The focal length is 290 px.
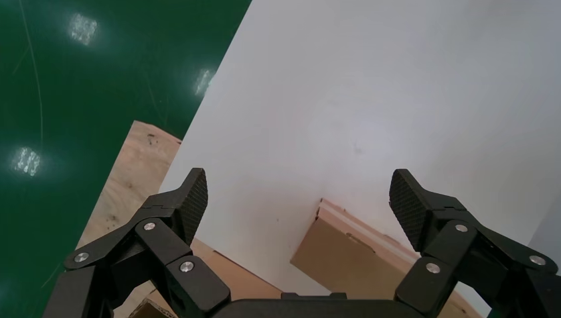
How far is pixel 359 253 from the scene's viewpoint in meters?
0.253

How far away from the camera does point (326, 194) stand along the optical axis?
0.458 metres

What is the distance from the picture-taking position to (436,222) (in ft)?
0.375

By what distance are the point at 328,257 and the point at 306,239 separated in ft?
0.081

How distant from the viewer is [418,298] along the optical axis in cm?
7.3

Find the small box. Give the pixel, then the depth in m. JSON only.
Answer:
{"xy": [352, 256], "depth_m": 0.254}

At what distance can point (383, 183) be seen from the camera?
0.455 metres

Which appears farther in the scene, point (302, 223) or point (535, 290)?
point (302, 223)

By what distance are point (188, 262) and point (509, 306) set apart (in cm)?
10.4

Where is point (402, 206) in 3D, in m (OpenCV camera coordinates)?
(0.062, 0.024, 0.146)

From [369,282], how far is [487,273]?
168mm

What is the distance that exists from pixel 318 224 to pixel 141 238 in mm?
180

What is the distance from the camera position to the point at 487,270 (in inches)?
3.88

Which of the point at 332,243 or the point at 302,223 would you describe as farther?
the point at 302,223

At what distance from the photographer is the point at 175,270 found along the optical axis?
84 millimetres

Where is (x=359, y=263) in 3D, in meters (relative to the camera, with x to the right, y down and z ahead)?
(0.070, 0.092, 0.253)

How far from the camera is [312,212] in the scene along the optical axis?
1.506 feet

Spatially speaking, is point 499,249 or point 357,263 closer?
point 499,249
